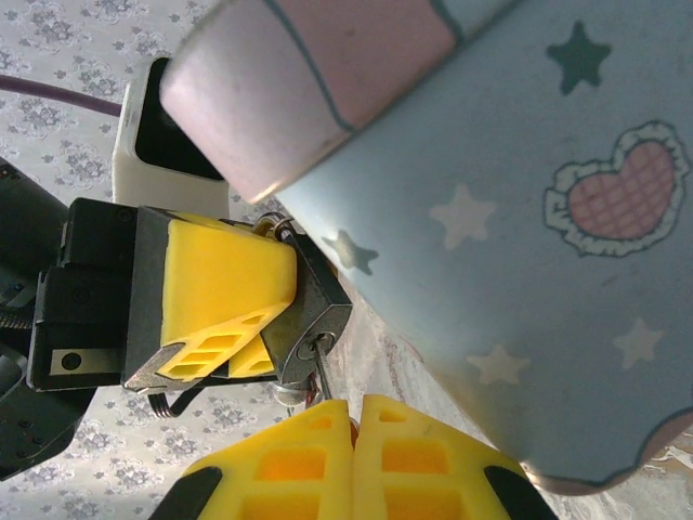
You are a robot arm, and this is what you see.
Behind the pastel tin @ column 520, row 217, at a greater camera distance, sits pixel column 59, row 23, by 51.2 cm.
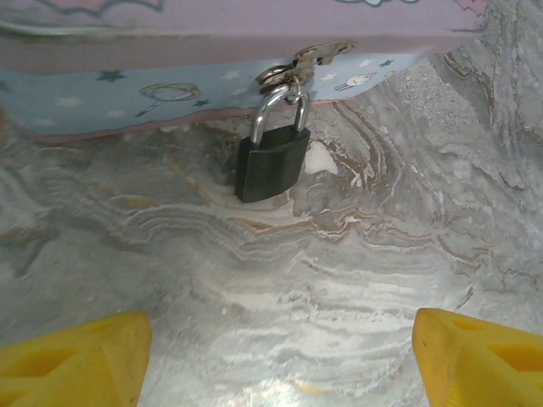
Behind the padlock @ column 271, row 161, at a greater camera distance, sits the bench @ column 356, row 280, by 4.6 cm.
